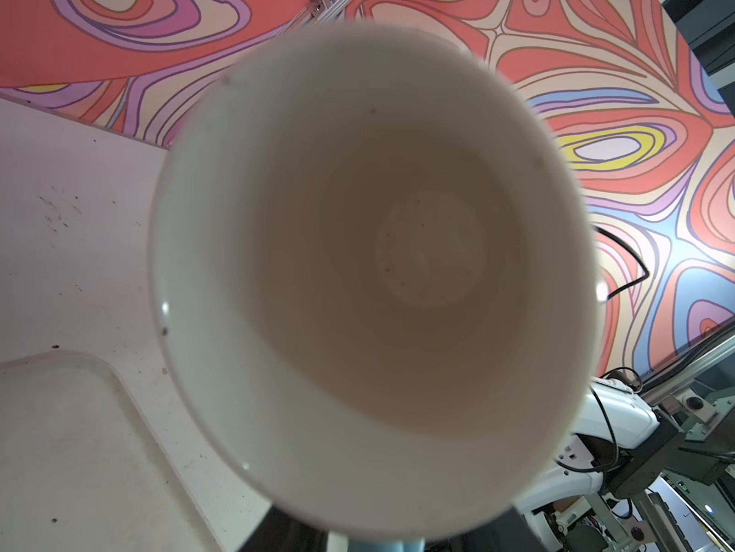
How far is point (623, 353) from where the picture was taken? 0.639 metres.
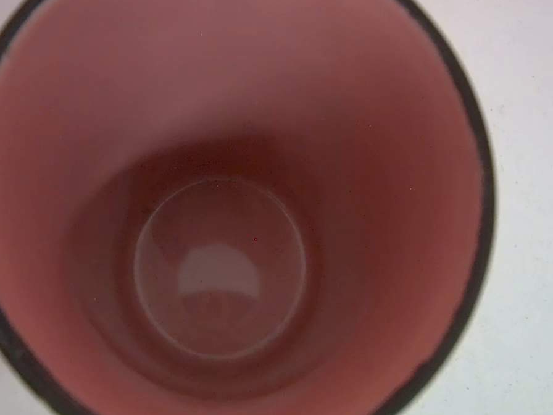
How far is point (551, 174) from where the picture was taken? 0.231 metres.
